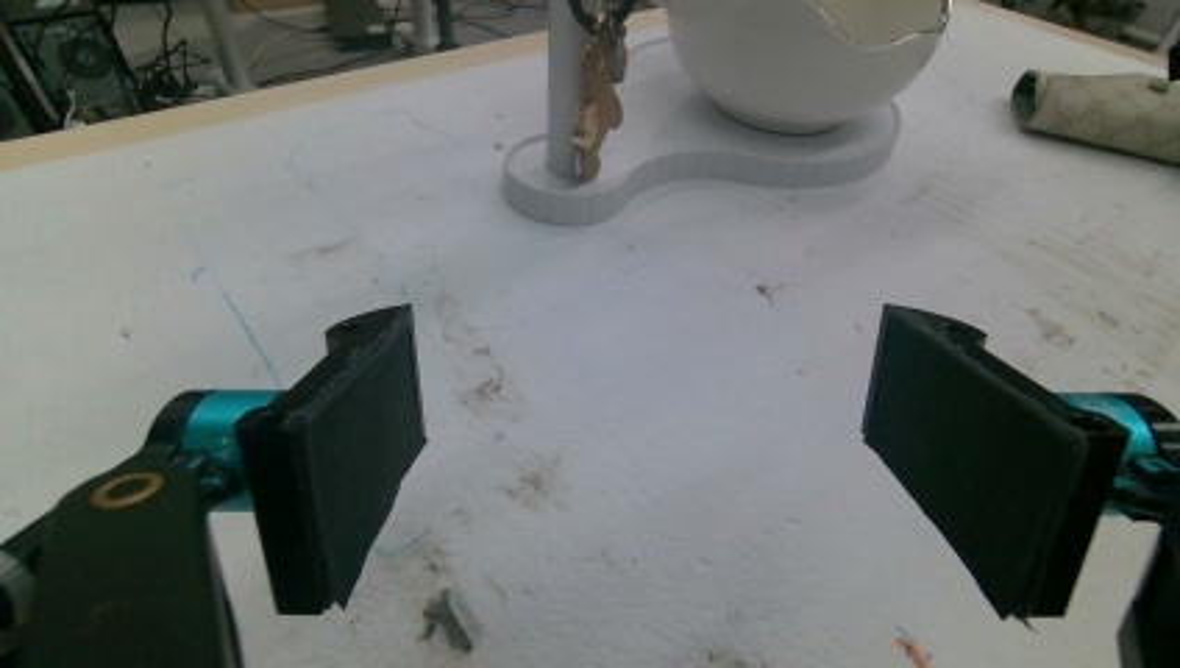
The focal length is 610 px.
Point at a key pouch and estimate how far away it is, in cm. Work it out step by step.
Location: (1111, 112)
Edges: (1092, 142), (1106, 77)
Apparent size = √((1106 - 1092)² + (142 - 77)²) = 66 px
True size ≈ 3.8 cm
Depth = focal length × true size / apparent size = 610 × 3.8 / 66 = 35.1 cm
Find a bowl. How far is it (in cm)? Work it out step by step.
Location: (797, 62)
Edges: (683, 66), (922, 66)
Apparent size = 922 - 683 = 239 px
True size ≈ 11.2 cm
Depth = focal length × true size / apparent size = 610 × 11.2 / 239 = 28.6 cm
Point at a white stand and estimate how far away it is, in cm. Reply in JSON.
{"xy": [677, 143], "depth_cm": 30.1}
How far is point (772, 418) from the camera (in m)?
0.200
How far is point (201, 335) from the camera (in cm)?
20.6
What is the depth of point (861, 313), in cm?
24.1
